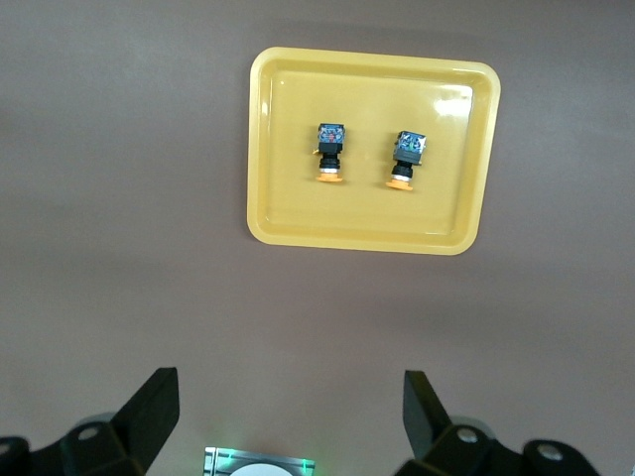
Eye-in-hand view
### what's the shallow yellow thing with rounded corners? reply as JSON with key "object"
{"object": "tray"}

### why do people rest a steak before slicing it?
Resting helps the meat hold on to more of its juices when it's cut.

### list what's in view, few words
yellow tray, two small blue-black-orange parts, black gripper fingers

### hey which is further back, the point at 43,125 or the point at 79,376
The point at 79,376 sits farther back.

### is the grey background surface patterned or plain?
It's plain, with no obvious printed pattern.

### Which one is deeper in the image, the point at 246,71 or the point at 218,329?
Probably the point at 218,329.

### I'd like the distance from the camera to the yellow tray @ 357,239. (Unit: millimetres)
The camera is 562 millimetres from the yellow tray @ 357,239.

